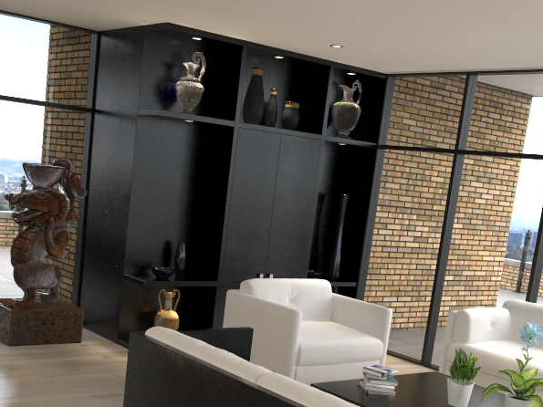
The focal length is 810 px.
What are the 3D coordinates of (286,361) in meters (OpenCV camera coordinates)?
(0.10, 1.10, 5.53)

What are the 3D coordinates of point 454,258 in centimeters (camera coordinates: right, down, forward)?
(170, 52, 757)

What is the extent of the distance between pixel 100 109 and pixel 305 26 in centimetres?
223

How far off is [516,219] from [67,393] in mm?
4088

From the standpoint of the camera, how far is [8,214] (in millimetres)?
7208

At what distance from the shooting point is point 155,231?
7.19m

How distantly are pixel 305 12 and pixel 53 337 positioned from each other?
11.0ft

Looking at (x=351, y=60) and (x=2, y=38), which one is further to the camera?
(x=351, y=60)

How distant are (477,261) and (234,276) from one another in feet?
7.21

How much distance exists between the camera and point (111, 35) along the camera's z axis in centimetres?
739

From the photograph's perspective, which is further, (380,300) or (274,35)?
(380,300)

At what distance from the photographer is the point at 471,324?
626cm

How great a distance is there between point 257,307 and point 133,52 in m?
2.62

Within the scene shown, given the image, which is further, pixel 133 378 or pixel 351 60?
pixel 351 60

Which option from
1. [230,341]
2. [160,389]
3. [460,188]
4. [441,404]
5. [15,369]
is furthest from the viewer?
[460,188]

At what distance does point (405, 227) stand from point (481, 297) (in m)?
1.12

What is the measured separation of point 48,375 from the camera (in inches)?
228

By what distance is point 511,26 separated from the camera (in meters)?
5.43

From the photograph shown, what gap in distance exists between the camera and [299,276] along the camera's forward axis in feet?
25.9

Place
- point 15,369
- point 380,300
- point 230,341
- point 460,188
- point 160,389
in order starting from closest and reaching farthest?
point 160,389
point 230,341
point 15,369
point 460,188
point 380,300

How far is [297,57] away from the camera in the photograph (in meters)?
7.57

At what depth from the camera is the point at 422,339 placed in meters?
7.76

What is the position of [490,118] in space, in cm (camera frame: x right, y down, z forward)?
(193, -73, 742)
